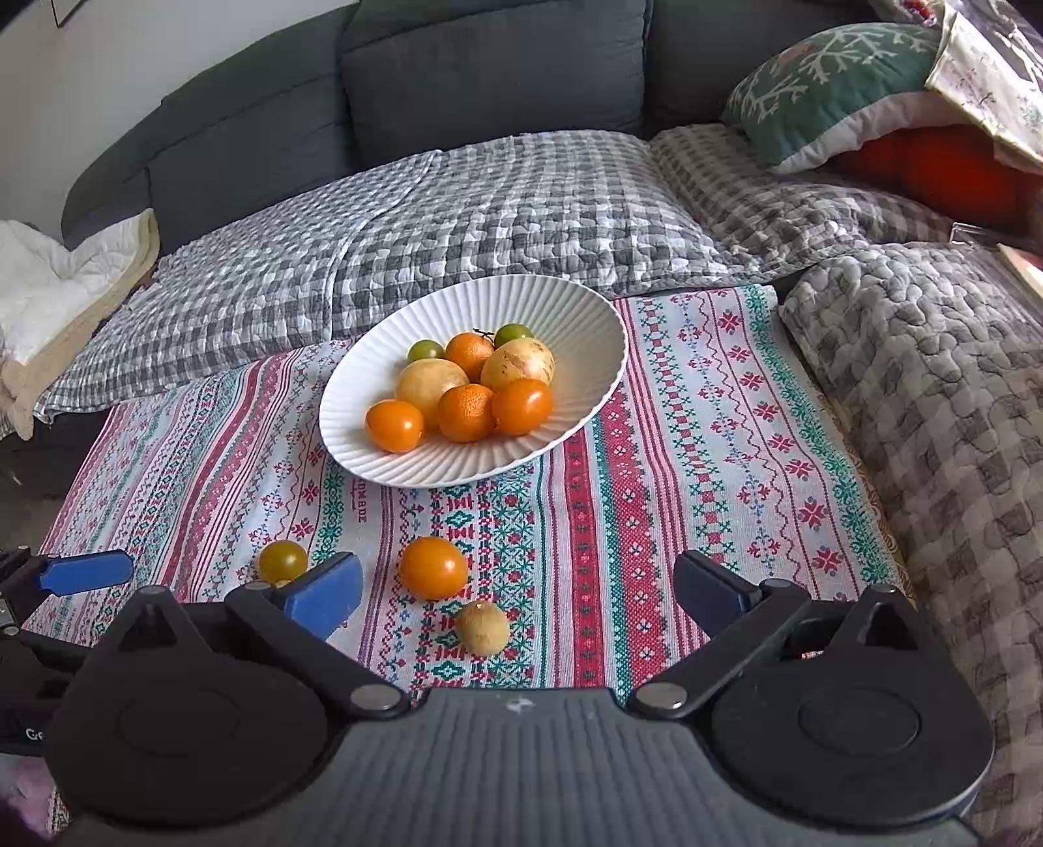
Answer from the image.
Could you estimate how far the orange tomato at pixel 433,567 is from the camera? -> 23.7cm.
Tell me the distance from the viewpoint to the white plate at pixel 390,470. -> 27.4cm.
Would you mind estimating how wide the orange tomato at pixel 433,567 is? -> 3.7cm.
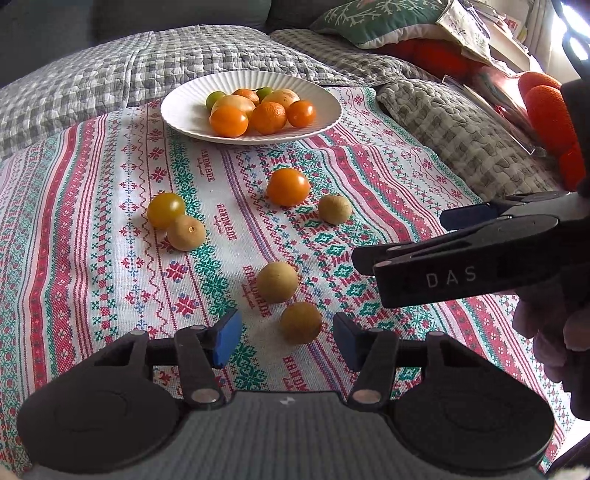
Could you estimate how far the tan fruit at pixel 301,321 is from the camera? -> 15.3cm.
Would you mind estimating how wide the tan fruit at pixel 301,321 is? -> 2.5cm.
